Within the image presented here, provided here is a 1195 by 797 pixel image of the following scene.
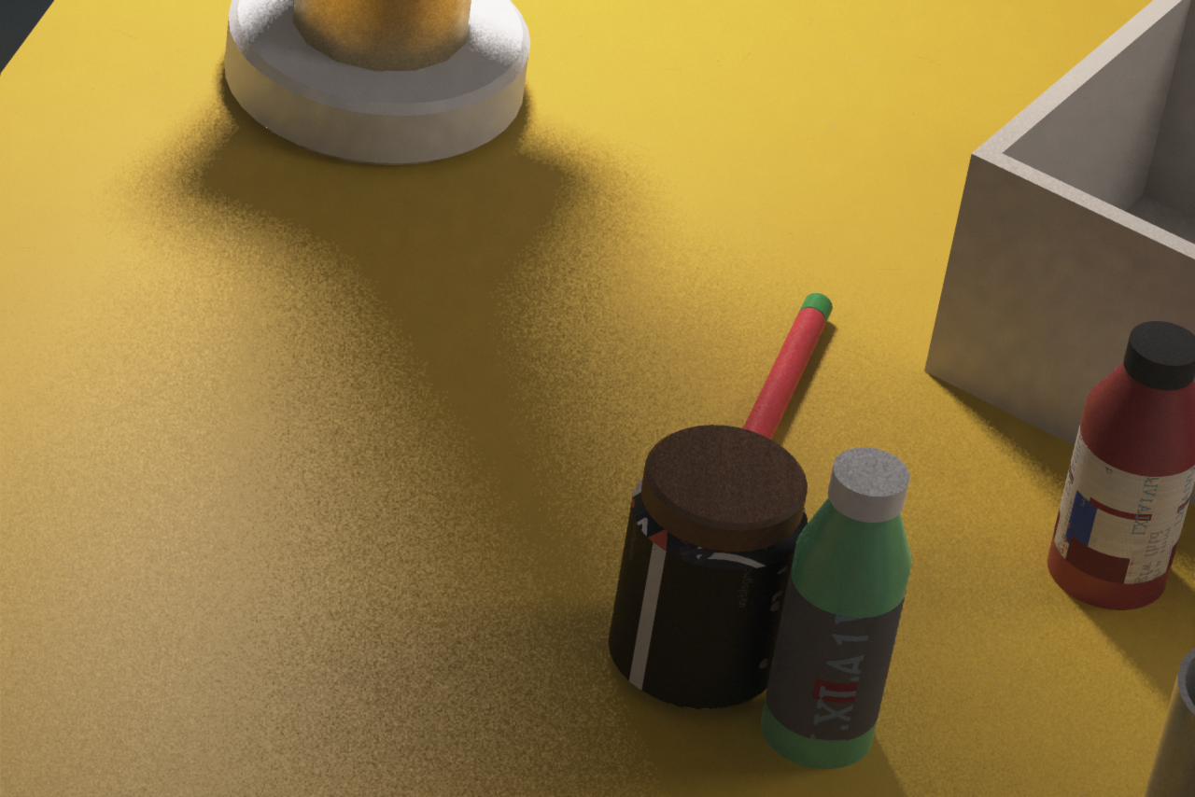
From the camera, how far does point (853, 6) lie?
2.212m

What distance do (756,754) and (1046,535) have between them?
20.4cm

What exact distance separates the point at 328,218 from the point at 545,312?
0.375ft

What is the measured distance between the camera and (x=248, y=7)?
207.9 cm

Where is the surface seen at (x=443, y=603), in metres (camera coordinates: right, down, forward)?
(-0.063, 0.084, 1.813)

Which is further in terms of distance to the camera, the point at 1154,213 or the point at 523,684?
the point at 1154,213

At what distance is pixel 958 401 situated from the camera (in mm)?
1965

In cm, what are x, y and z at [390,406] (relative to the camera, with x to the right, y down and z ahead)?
(-9.0, 0.3, 191.1)

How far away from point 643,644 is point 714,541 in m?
0.065

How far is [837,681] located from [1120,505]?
0.558 feet

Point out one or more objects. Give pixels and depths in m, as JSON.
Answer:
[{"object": "jar", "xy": [707, 566], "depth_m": 1.728}, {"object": "marker", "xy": [789, 365], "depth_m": 1.948}]

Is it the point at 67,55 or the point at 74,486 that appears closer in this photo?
the point at 74,486

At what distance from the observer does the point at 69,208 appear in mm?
1995

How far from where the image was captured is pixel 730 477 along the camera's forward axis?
1742 millimetres

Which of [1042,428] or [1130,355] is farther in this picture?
[1042,428]

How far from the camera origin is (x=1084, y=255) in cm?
189.7

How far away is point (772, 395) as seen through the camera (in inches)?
75.96

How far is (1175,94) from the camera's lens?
206.8 cm
